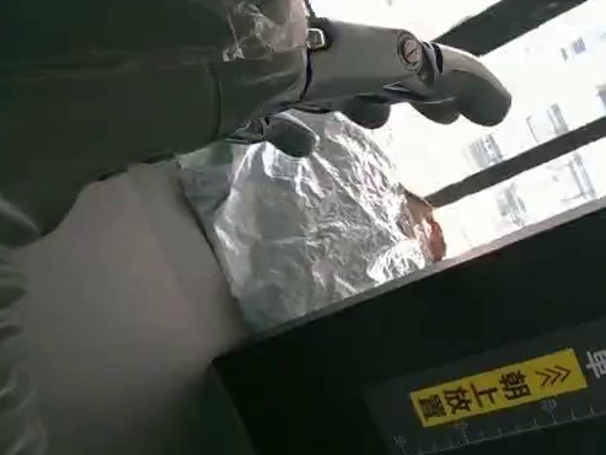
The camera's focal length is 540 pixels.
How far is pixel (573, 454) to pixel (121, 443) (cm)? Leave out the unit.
23
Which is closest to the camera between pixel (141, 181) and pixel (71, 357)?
pixel (71, 357)
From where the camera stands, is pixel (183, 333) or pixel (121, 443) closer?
pixel (121, 443)
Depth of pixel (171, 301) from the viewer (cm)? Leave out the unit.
35
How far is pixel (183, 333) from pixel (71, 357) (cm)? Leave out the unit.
8
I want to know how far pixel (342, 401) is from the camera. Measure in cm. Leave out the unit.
31
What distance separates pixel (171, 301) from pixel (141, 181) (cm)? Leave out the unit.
9
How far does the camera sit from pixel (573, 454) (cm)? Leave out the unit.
25
